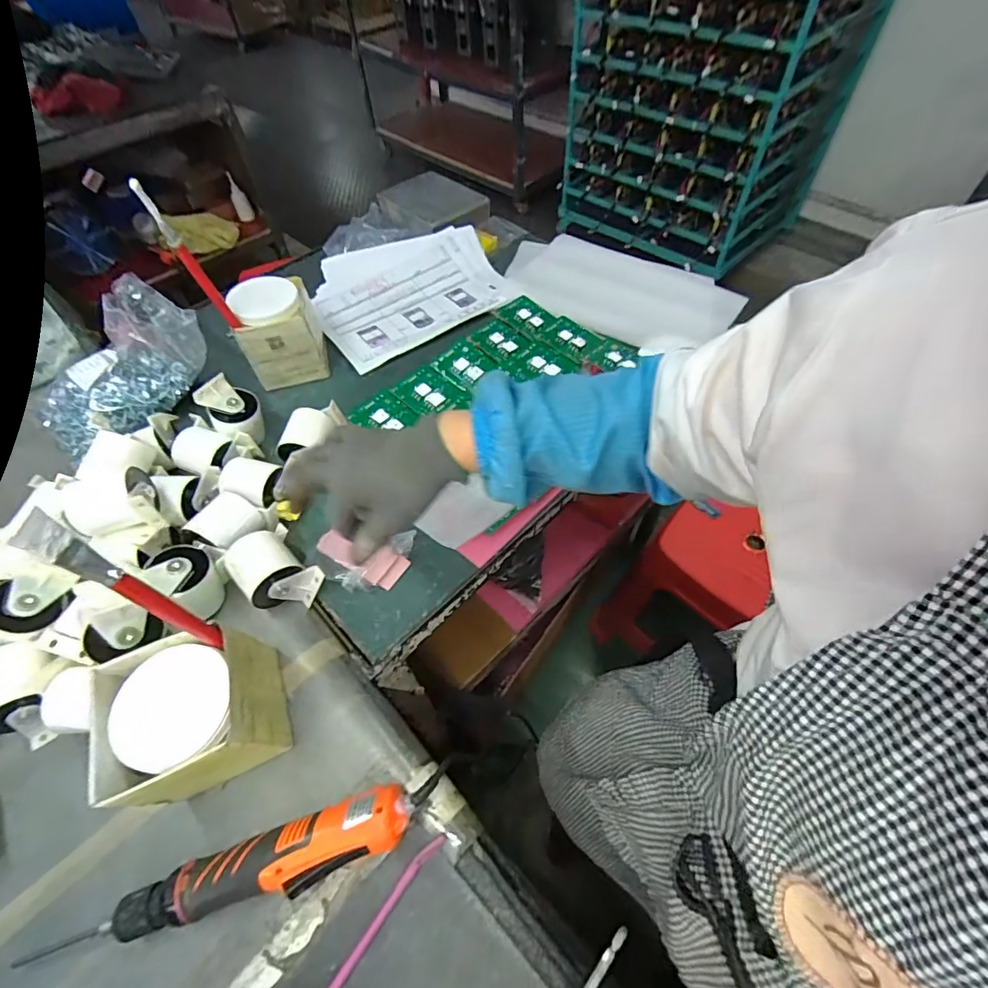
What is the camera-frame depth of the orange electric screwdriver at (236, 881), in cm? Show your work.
Opposite edges: (17, 967), (414, 810)
Physical size parallel to the image plane: about 33.7 cm
Size in pixels = sqrt((414 - 17)^2 + (967 - 810)^2) = 427 px
Focal length: about 470 px
Distance = focal length * physical size / size in pixels = 470 * 33.7 / 427 = 37.1 cm
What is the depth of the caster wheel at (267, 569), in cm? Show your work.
Opposite edges: (233, 543), (310, 607)
Physical size parallel to the image plane: about 11.1 cm
Size in pixels = sqrt((310 - 233)^2 + (607 - 543)^2) = 100 px
Distance = focal length * physical size / size in pixels = 470 * 11.1 / 100 = 52.2 cm
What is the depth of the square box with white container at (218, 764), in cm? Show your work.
Opposite edges: (89, 732), (293, 730)
Physical size parallel to the image plane: about 18.0 cm
Size in pixels = sqrt((293 - 89)^2 + (732 - 730)^2) = 204 px
Distance = focal length * physical size / size in pixels = 470 * 18.0 / 204 = 41.5 cm
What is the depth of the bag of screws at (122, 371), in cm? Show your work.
Opposite edges: (171, 301), (72, 460)
Physical size parallel to the image plane: about 26.4 cm
Size in pixels = sqrt((171 - 72)^2 + (460 - 301)^2) = 187 px
Distance = focal length * physical size / size in pixels = 470 * 26.4 / 187 = 66.4 cm
